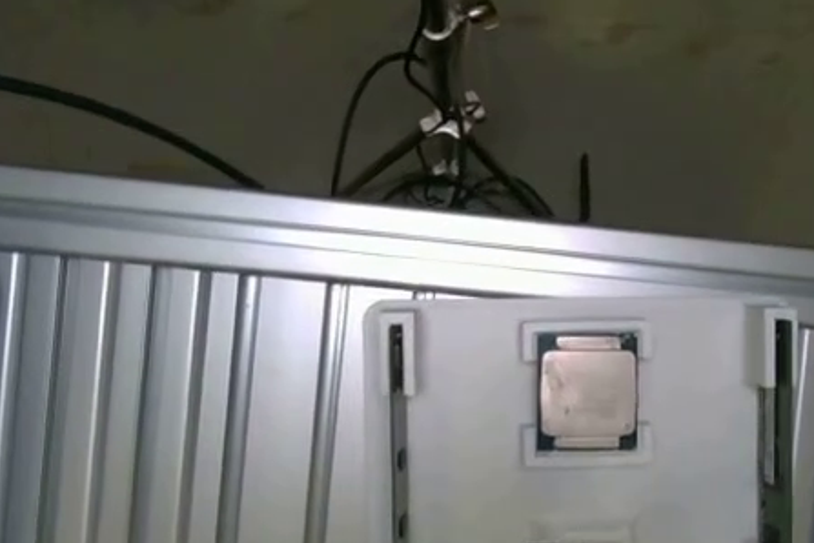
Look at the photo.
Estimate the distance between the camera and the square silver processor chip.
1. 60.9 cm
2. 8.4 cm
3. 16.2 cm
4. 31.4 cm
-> 4.
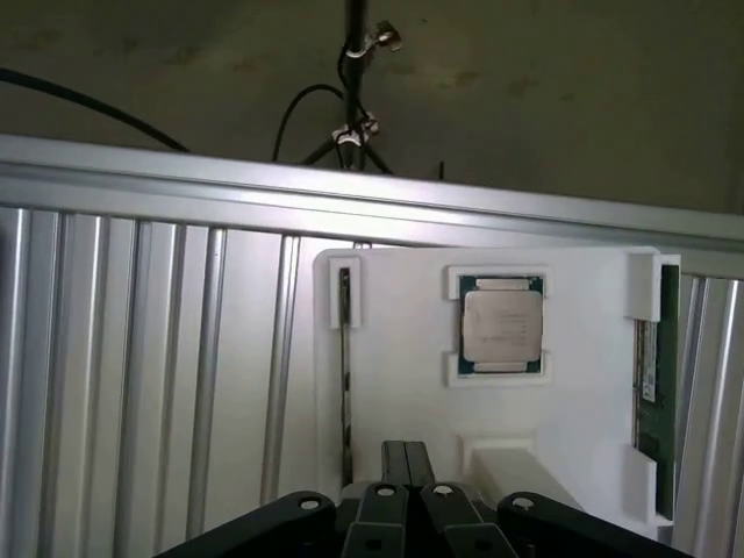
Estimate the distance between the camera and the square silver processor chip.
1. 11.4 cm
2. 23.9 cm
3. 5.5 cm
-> 2.
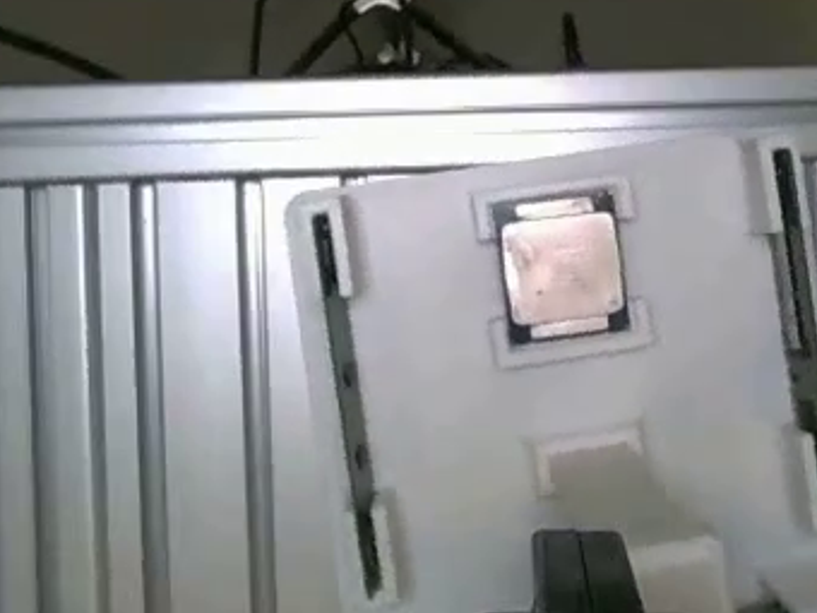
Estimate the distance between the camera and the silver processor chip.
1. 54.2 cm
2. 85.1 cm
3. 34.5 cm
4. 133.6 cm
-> 3.
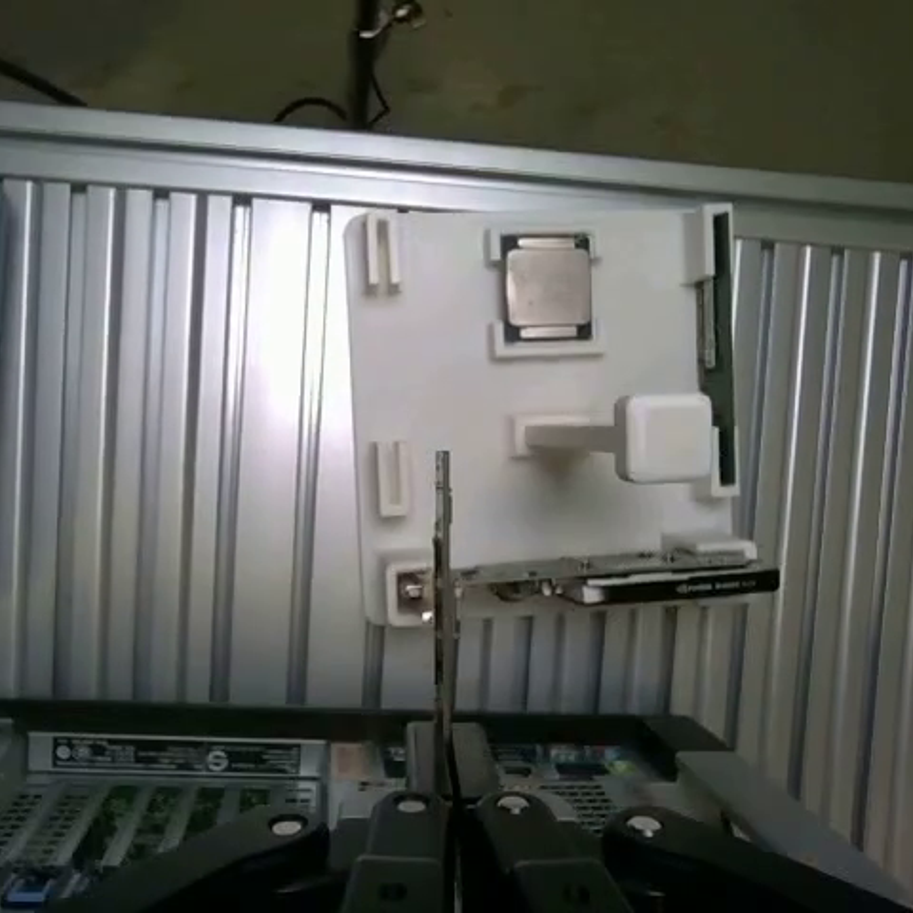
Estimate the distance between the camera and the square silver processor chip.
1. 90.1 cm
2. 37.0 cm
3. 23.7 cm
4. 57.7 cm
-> 2.
